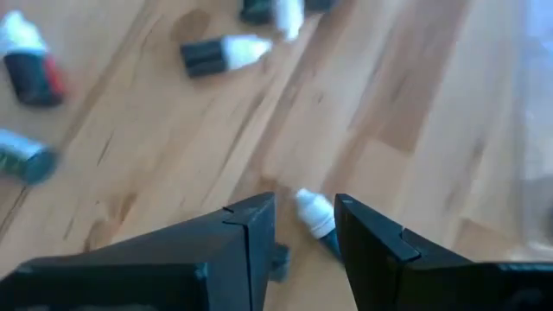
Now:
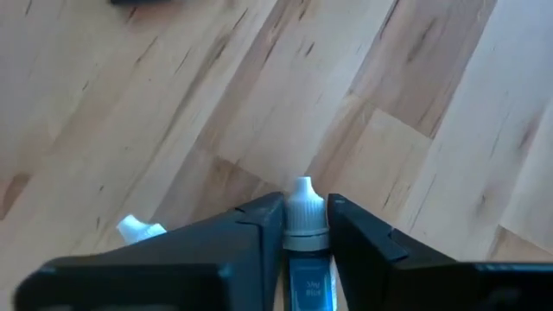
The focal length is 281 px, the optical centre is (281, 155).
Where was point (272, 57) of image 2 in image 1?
[295, 105]
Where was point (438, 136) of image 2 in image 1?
[414, 154]
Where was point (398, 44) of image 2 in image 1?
[382, 91]
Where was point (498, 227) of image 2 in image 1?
[462, 218]
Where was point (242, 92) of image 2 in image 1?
[276, 130]
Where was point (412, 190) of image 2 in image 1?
[398, 194]
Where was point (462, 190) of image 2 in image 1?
[434, 192]
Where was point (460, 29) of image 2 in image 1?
[424, 78]
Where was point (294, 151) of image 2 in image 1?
[313, 169]
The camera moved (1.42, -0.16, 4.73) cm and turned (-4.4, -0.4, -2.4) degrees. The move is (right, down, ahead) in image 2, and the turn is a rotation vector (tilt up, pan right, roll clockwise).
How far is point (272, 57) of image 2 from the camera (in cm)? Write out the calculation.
Match in image 1: (295, 105)
Lens distortion: small
Without the rotation = (295, 105) rotated by (4.4, 0.4, 2.4) degrees = (300, 83)
Parallax in x = 300 - 272 = 28 px
Pixels from centre = 300 - 281 = 19 px
Depth = (focal length * move right - pixels from centre * move ahead) / parallax = (281 * 1.42 - 19 * 4.73) / 28 = (399.02 - 89.87) / 28 = 309.15 / 28 = 11.0 cm
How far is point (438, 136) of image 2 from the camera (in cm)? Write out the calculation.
Match in image 1: (414, 154)
Lens distortion: small
Without the rotation = (414, 154) rotated by (4.4, 0.4, 2.4) degrees = (417, 138)
Parallax in x = 417 - 438 = -21 px
Pixels from centre = 417 - 281 = 136 px
Depth = (focal length * move right - pixels from centre * move ahead) / parallax = (281 * 1.42 - 136 * 4.73) / (-21) = (399.02 - 643.28) / (-21) = -244.26 / (-21) = 11.6 cm
